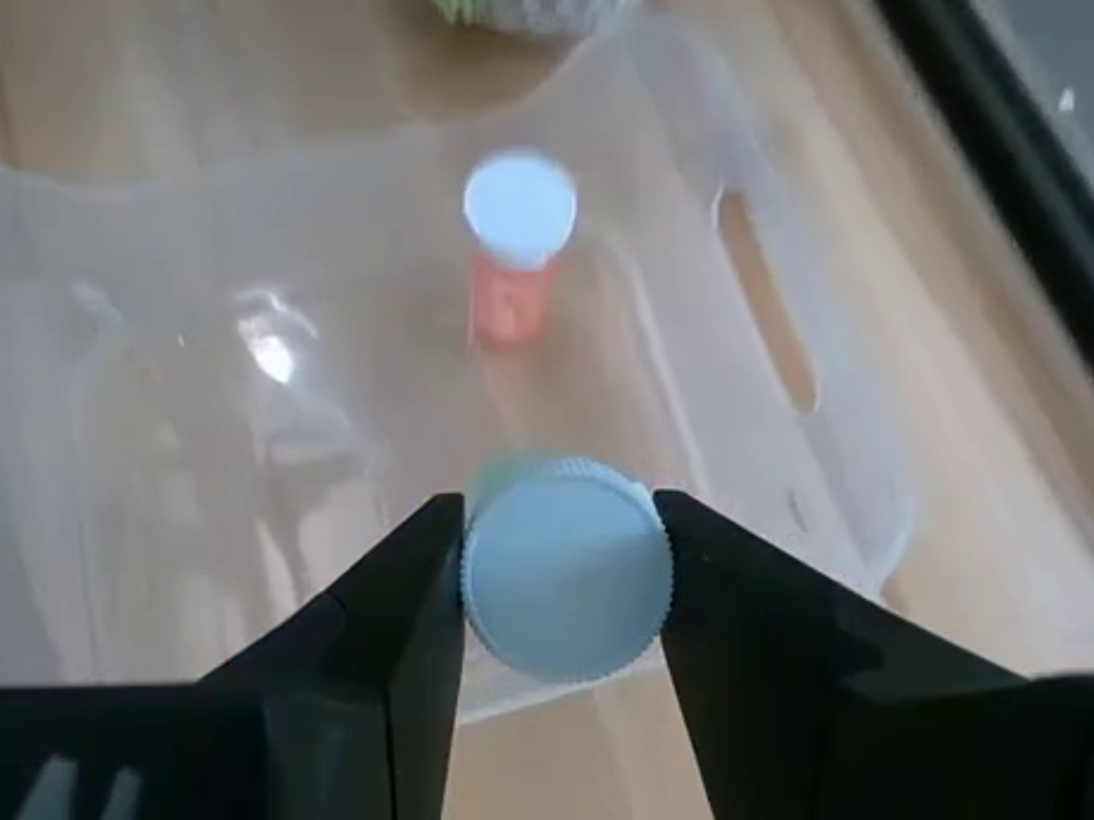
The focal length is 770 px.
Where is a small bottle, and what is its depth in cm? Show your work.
Position in the image: (518, 191)
Opposite edges: (475, 246), (563, 246)
Span in the image = 563 − 475 = 88 px
True span ≈ 1.9 cm
Distance from the camera = focal length × true span / span in the image = 770 × 1.9 / 88 = 16.6 cm
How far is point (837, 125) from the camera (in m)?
0.245
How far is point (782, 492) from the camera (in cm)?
21.2
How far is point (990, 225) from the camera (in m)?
0.237
